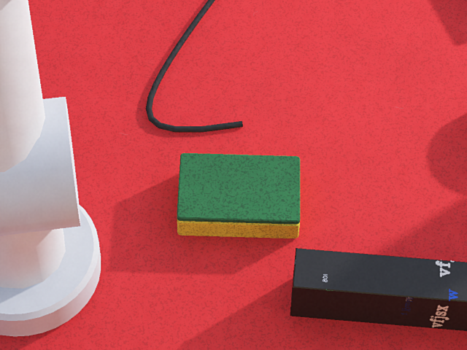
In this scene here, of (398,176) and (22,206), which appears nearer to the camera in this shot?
(22,206)

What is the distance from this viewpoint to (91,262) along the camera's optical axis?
1.148 m

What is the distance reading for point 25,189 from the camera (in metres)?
1.014

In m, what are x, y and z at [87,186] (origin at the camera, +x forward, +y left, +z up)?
(1.233, 0.131, -0.010)

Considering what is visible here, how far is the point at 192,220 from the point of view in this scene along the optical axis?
1.183 m

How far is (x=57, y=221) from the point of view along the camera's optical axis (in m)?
1.039

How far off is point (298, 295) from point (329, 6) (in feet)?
1.149

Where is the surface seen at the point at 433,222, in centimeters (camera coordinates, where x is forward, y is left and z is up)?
(121.6, -17.7, -4.2)

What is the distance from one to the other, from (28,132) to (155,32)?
35.8 cm

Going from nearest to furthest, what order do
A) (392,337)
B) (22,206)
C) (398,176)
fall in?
(22,206) < (392,337) < (398,176)

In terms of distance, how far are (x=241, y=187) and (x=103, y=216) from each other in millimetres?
125

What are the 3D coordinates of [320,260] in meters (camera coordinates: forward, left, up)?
(1.134, -0.072, -0.071)

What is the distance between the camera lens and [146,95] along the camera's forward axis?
1292 millimetres

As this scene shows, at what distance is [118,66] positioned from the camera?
131.1 centimetres

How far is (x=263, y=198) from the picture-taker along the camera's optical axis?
119.2 centimetres

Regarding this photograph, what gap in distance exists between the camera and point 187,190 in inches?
47.07

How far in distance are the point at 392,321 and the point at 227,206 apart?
17.1cm

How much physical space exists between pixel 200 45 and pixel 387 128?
0.654 feet

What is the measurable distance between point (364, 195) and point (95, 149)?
248 millimetres

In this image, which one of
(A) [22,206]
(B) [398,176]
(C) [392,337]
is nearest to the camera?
(A) [22,206]

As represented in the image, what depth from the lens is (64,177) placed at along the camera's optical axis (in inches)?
39.96

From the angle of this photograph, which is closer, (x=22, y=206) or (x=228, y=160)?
(x=22, y=206)
